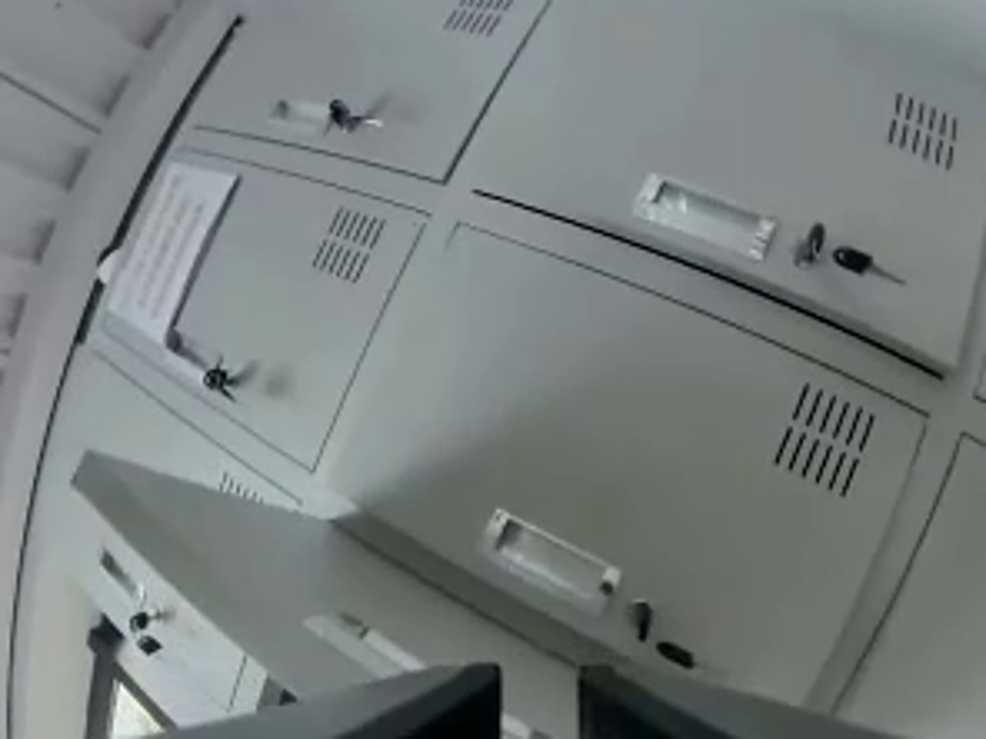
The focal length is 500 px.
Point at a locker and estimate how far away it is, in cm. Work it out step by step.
Location: (637, 467)
Edges: (553, 617), (686, 311)
Span in pixels = √((686 - 553)² + (617 - 311)²) = 334 px
Real span ≈ 25.2 cm
Depth = focal length × real span / span in pixels = 500 × 25.2 / 334 = 37.7 cm
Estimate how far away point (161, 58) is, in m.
1.073
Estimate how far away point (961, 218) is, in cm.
31.8
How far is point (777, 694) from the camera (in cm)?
32.7
